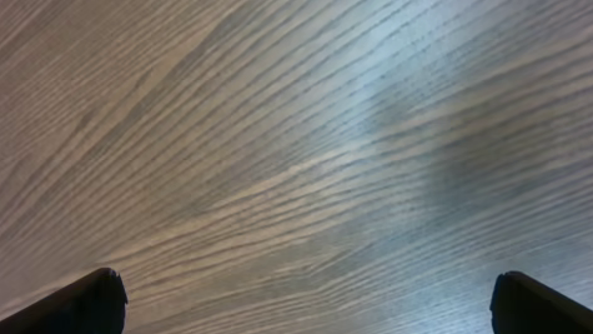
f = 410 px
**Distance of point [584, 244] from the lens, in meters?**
0.248

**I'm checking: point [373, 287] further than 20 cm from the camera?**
yes

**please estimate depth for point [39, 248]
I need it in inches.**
16.2

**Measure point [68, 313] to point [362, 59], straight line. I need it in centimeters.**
23.1

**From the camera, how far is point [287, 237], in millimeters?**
317

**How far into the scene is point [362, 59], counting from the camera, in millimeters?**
267

